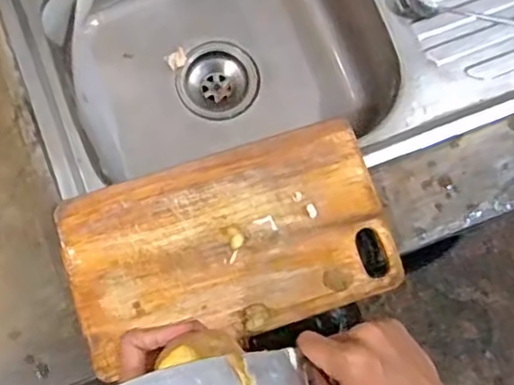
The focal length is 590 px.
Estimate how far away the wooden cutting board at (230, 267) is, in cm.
58.7
